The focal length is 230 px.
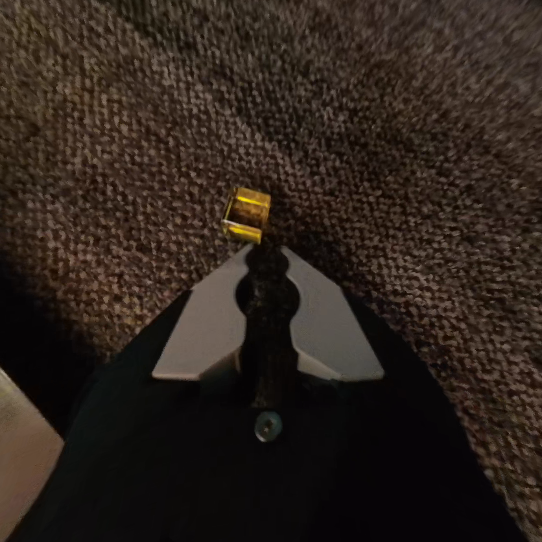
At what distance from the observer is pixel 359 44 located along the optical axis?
0.650 ft

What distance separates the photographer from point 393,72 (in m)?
0.194

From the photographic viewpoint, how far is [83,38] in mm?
180

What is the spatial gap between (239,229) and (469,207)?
0.573 feet

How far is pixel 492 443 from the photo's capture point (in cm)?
13.9

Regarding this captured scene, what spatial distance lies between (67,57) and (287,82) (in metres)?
0.171

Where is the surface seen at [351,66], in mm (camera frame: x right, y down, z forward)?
(68, -173, 193)

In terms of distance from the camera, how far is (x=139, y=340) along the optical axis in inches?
2.93

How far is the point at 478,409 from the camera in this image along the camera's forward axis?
0.143 metres

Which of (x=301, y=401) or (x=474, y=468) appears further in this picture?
(x=301, y=401)

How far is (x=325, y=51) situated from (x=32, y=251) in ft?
0.880

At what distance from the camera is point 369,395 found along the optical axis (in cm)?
6.0

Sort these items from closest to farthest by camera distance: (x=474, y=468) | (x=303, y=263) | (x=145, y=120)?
1. (x=474, y=468)
2. (x=303, y=263)
3. (x=145, y=120)

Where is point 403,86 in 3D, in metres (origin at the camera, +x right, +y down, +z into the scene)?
(0.112, -0.156, 0.192)

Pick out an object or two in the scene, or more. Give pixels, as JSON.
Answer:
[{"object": "small clear yellow cube", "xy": [246, 215]}]

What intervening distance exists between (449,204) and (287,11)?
216 mm

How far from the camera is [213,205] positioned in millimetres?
159

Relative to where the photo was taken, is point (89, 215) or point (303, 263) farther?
point (89, 215)
